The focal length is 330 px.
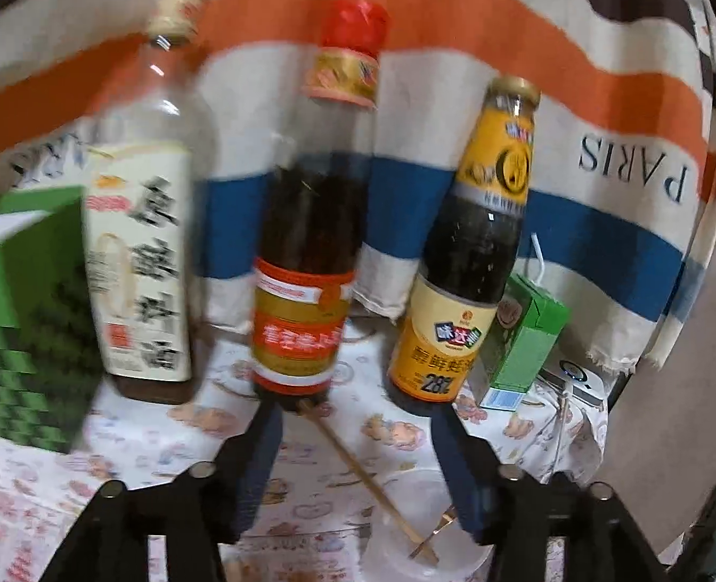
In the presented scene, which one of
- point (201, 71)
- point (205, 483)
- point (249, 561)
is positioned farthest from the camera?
point (249, 561)

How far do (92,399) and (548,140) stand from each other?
0.388 m

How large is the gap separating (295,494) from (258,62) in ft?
0.959

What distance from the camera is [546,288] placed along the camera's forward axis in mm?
282

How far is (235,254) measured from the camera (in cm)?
19.2

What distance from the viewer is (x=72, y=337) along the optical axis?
0.138 m

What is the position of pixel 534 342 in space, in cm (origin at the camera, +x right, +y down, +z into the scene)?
(14.0, 3.8, 23.1)

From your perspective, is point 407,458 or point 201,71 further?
point 407,458

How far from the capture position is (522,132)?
0.165m

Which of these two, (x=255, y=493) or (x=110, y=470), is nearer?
(x=255, y=493)

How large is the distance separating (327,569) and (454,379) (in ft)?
0.689

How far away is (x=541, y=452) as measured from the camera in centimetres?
29.0

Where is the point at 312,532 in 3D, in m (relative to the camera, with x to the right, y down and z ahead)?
(-0.043, 0.227, 0.247)

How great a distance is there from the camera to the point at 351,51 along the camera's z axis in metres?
0.139

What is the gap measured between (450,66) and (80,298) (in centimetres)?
26.5

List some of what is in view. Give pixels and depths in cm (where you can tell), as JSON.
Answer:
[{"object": "wooden chopstick", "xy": [356, 465], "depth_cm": 20.6}, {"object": "clear plastic cup", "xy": [425, 532]}, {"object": "red-cap sauce bottle", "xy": [308, 265], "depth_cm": 17.5}, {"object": "table", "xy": [153, 436], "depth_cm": 16.0}]

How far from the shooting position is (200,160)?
15.4 cm

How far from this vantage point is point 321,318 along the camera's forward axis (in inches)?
7.35
